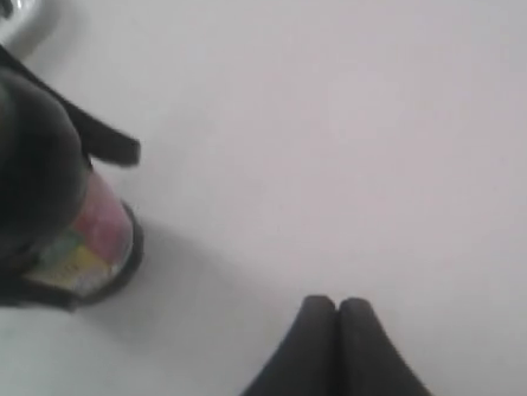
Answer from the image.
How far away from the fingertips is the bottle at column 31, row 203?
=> I estimate 10.9 centimeters.
